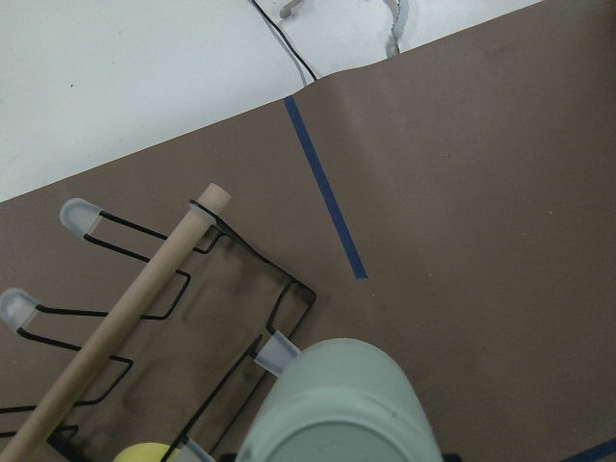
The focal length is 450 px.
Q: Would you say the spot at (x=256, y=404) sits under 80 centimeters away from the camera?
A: yes
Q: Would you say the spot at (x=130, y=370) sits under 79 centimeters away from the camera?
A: yes
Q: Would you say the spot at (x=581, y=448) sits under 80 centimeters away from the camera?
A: yes
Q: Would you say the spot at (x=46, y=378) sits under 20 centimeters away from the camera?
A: no
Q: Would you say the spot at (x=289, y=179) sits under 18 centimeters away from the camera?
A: no
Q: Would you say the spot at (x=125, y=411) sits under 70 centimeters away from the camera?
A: yes
